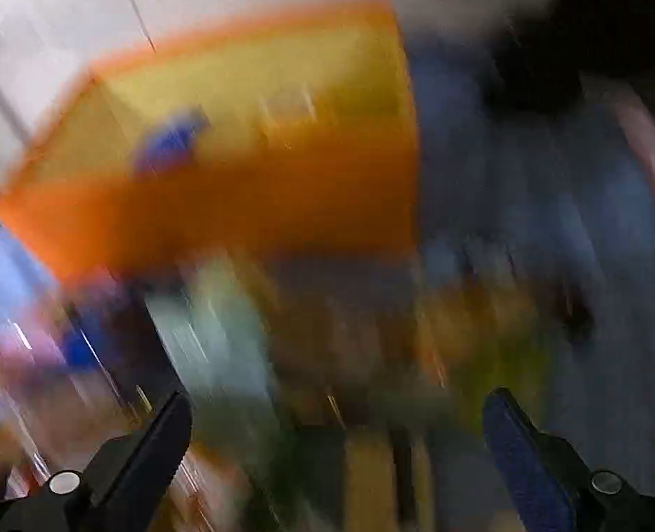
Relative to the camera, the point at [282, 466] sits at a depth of 0.21 m.
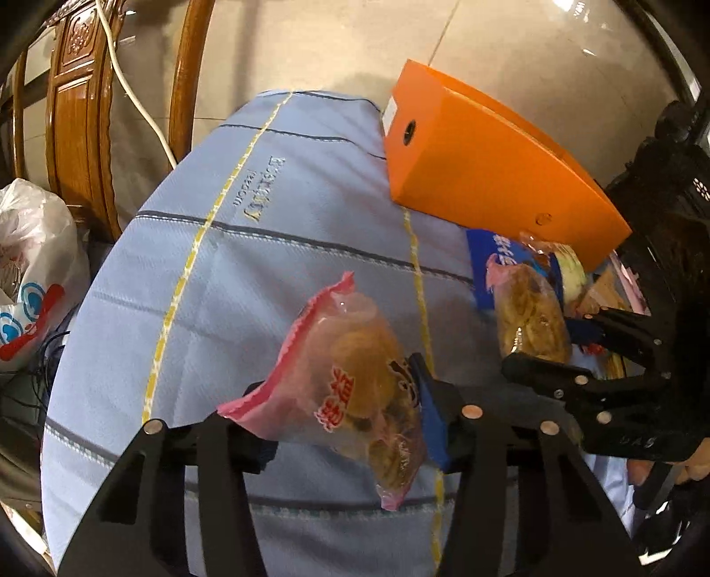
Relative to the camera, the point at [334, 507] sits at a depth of 0.10 m.
